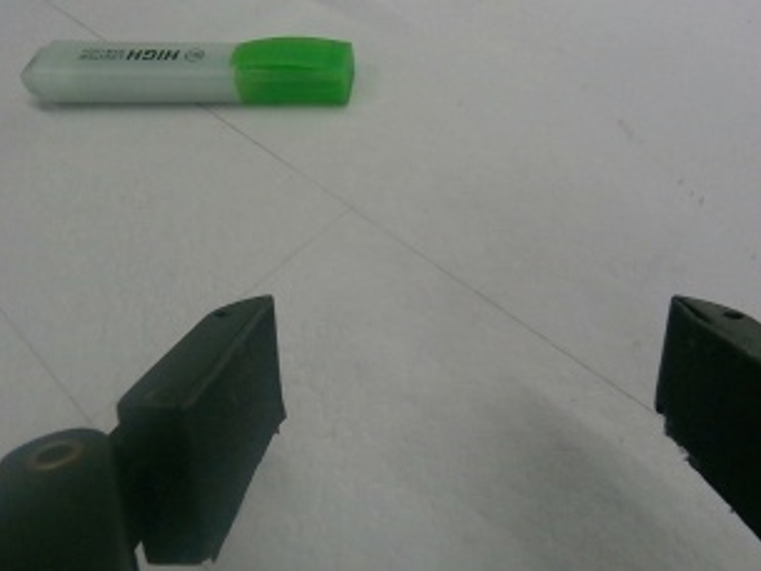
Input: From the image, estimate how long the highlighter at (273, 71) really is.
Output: It's 12 cm long.
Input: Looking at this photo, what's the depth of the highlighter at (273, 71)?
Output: Maybe 19 cm.
